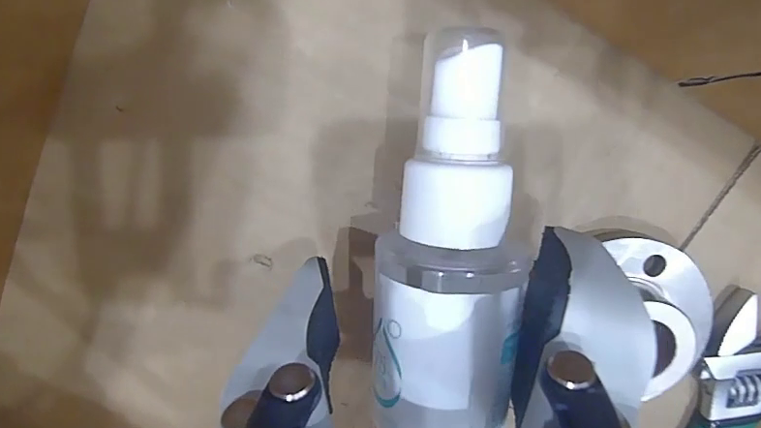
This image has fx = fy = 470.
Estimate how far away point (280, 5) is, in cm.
11.6
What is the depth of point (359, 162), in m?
0.129
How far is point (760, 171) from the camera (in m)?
0.134
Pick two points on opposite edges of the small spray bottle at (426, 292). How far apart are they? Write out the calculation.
Physical size ~ 3.2 cm
Opposite edges: (375, 291), (521, 296)
Size in the image = sqrt((521 - 375)**2 + (296 - 291)**2) = 146 px
